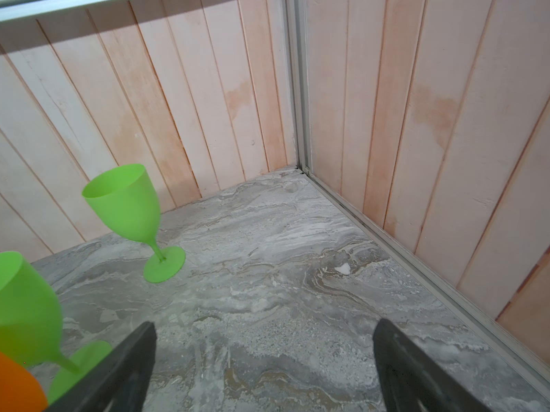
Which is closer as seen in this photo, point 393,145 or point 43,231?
point 393,145

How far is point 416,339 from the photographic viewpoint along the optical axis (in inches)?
10.60

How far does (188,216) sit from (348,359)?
398 mm

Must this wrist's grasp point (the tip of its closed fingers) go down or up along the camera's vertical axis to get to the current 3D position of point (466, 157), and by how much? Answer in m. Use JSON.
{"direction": "up", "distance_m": 0.100}

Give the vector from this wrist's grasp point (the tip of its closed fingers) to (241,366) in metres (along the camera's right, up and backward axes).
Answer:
(-0.036, -0.125, -0.173)

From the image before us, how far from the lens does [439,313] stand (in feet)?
0.94

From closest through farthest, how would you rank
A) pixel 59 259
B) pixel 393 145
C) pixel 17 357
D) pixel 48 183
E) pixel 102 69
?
pixel 17 357, pixel 393 145, pixel 102 69, pixel 48 183, pixel 59 259

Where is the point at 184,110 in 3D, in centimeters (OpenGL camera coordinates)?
(-18.9, 18.5, -46.6)

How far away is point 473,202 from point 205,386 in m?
0.36

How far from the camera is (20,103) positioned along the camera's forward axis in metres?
0.37

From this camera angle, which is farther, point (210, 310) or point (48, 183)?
point (48, 183)

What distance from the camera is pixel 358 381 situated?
0.24m

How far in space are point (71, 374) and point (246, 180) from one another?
439 mm

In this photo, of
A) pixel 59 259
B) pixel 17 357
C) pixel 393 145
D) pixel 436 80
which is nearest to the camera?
pixel 17 357

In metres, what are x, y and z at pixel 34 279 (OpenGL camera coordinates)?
(-0.230, -0.066, -0.209)

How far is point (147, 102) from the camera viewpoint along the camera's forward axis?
0.44 metres

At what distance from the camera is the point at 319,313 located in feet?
1.00

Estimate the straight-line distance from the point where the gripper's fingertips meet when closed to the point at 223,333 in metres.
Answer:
0.24

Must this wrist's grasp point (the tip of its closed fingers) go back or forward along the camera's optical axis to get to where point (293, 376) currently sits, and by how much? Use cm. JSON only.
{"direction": "forward", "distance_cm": 15.9}

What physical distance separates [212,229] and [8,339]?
11.88 inches

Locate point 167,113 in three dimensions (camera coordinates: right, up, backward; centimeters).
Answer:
(-22.2, 17.6, -45.9)

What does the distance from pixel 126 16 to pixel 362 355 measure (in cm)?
58.0

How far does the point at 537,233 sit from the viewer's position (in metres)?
0.23

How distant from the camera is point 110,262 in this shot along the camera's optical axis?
436mm

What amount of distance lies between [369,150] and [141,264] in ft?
1.49

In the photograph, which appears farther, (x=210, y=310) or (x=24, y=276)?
(x=210, y=310)

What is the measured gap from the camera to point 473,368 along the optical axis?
0.24 metres
